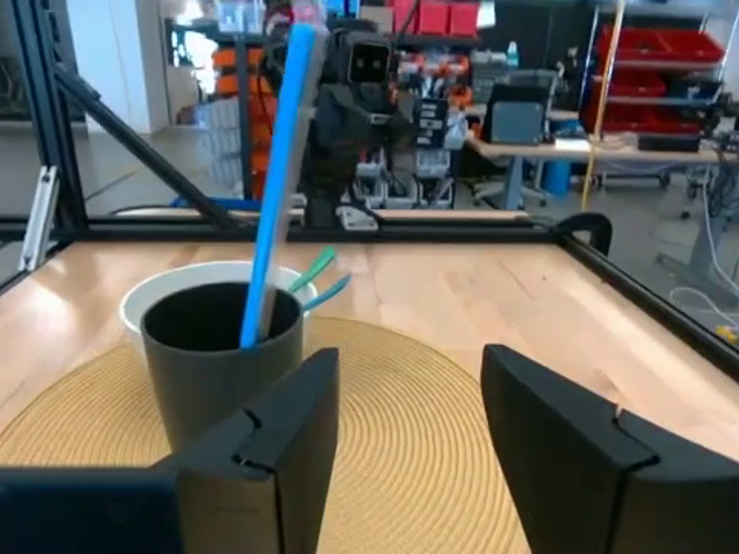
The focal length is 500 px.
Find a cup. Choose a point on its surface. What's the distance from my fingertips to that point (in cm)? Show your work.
Where the fingertips would meet: at (409, 362), depth ≈ 10.9 cm
Cup: at (210, 376), depth ≈ 20.6 cm
Ahead = object depth - fingertip depth = 20.6 - 10.9 = 9.7 cm
Right of the fingertips ≈ -7.3 cm
Down from the fingertips ≈ 2.2 cm
Straight-line distance = √(ahead² + right² + down²) = √(9.7² + (-7.3)² + 2.2²) = 12.3 cm
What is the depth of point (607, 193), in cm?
463.5
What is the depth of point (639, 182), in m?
5.035
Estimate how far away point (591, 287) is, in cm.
61.6
